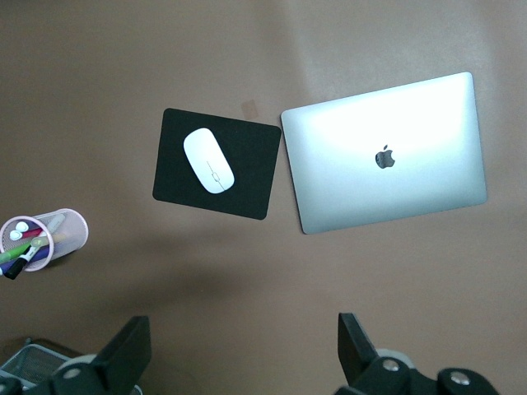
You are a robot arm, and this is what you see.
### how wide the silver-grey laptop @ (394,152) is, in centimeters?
about 20.7 cm

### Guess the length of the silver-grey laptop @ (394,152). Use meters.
about 0.302 m

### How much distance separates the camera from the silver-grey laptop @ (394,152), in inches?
about 20.3 in

